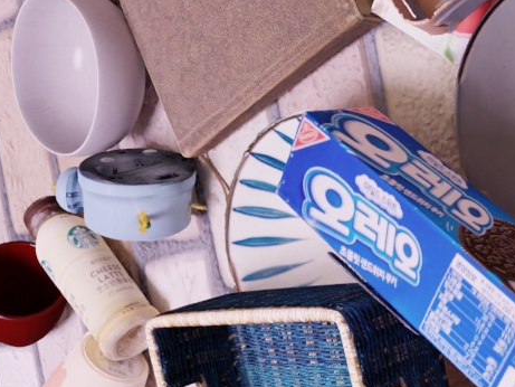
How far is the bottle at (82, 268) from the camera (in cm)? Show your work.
Edges: (35, 200), (143, 350)
Real span ≈ 15.9 cm
Apparent span = √((143 − 35)² + (350 − 200)²) = 185 px
Focal length ≈ 1030 px
Depth = focal length × real span / apparent span = 1030 × 15.9 / 185 = 88.5 cm
